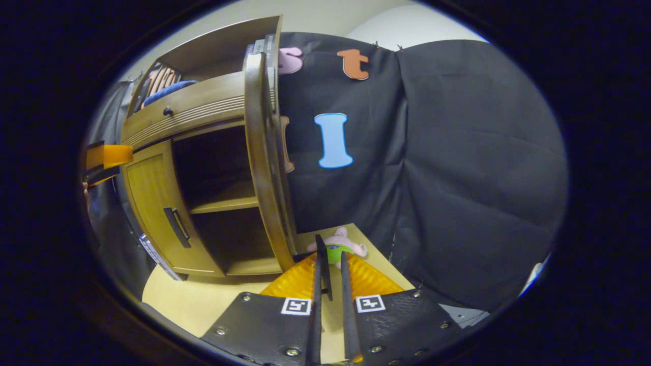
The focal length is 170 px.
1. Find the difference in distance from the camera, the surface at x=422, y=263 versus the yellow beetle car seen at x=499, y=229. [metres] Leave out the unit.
yellow beetle car not found
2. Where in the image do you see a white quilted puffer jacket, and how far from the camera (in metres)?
not in this picture
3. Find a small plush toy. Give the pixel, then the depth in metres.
x=338, y=247, 0.592 m
